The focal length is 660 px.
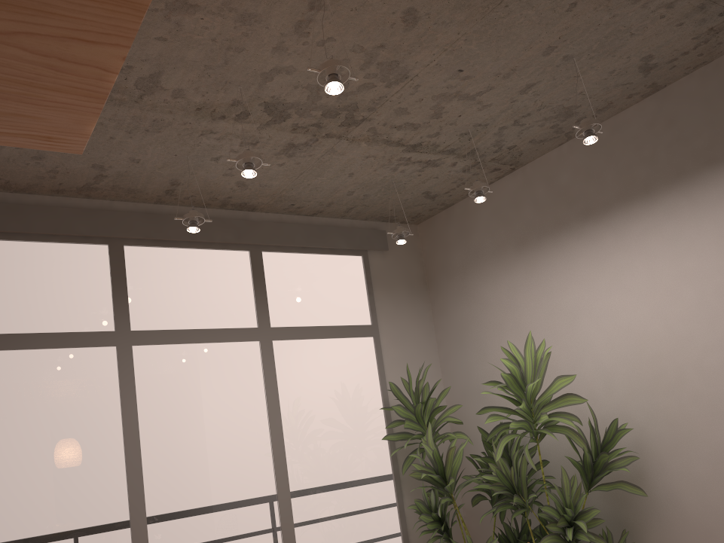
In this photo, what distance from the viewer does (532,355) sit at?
4.06 m

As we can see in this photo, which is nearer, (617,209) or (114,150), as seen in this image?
(114,150)

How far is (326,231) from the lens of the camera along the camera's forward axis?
5.40m

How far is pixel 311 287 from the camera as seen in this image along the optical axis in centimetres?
522

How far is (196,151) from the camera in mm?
4035

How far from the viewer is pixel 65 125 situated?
2010 millimetres

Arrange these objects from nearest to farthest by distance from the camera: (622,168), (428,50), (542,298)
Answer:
1. (428,50)
2. (622,168)
3. (542,298)

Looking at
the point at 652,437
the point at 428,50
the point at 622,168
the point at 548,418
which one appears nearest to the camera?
the point at 428,50

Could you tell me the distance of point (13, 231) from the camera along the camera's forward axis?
4.11m

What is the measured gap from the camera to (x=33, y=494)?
12.4ft

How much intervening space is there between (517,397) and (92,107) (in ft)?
9.47

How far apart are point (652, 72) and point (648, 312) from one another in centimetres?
139

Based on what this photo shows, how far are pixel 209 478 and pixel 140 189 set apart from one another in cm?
198

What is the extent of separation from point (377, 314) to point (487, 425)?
1.26 m

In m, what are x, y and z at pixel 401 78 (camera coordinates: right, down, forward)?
(0.20, -1.00, 3.57)

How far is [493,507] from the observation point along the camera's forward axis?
15.4 feet

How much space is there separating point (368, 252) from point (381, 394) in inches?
47.1

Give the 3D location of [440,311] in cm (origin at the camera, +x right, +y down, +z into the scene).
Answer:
(67, 35, 573)

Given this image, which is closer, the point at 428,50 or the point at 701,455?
the point at 428,50

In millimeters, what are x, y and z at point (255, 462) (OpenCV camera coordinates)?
(-752, 1335, 4554)

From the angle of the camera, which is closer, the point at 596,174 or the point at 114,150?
the point at 114,150

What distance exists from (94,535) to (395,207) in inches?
129

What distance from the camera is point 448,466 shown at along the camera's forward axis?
4388mm
